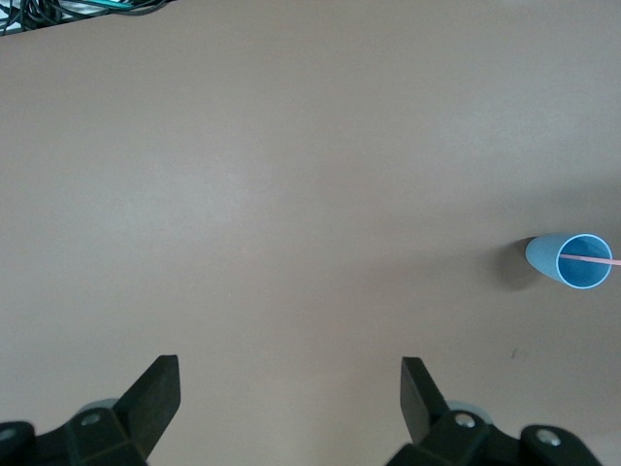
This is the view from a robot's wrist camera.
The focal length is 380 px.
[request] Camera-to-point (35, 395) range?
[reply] about 0.666 m
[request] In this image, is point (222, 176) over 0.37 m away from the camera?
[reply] yes
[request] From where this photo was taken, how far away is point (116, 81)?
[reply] about 0.614 m
